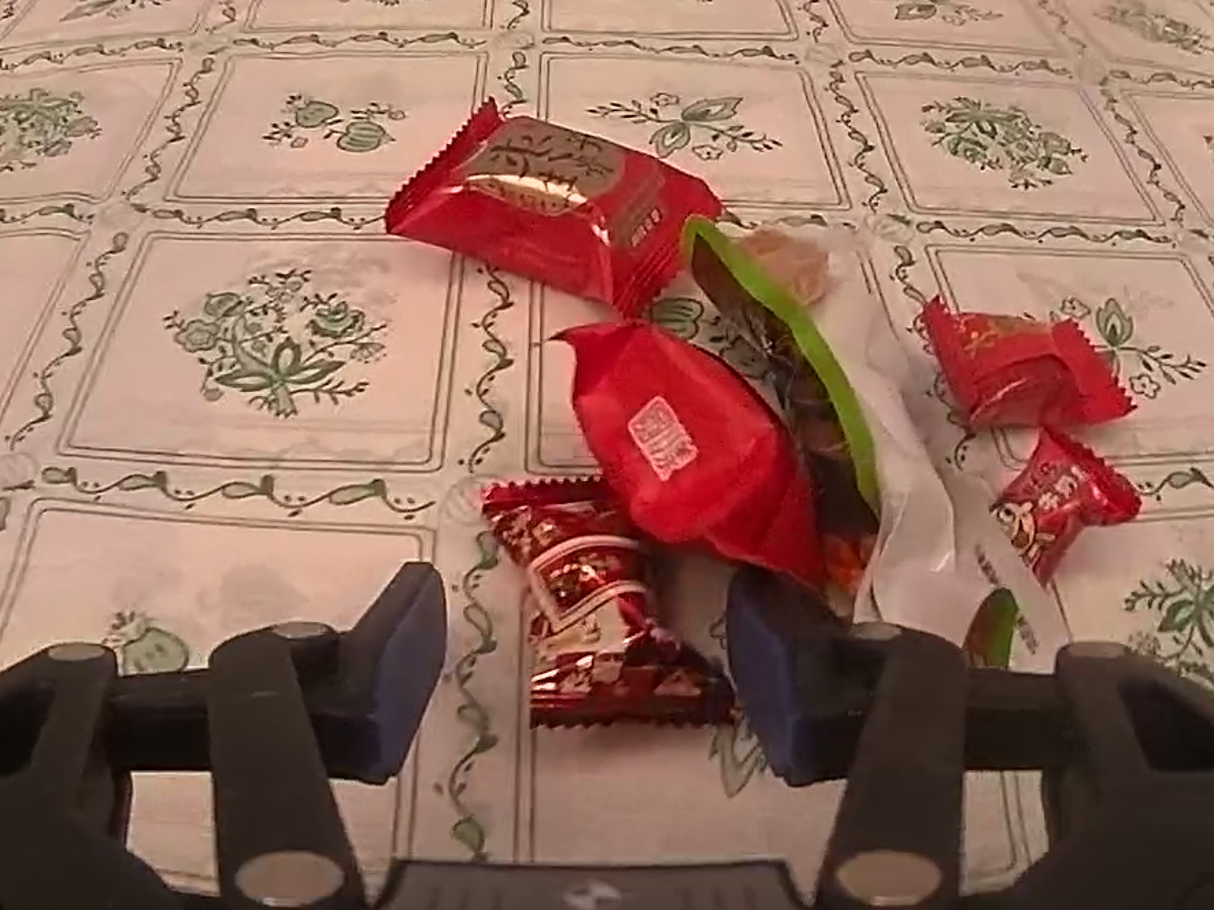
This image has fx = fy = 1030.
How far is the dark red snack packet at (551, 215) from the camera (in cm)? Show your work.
Real span ≈ 3.5 cm
Edge pixels: (531, 277), (580, 133)
Apparent span = √((580 - 531)² + (277 - 133)²) = 152 px
Depth = focal length × real span / apparent span = 1030 × 3.5 / 152 = 23.7 cm
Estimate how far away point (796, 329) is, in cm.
17.7
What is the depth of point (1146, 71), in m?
0.33
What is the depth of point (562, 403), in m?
0.21
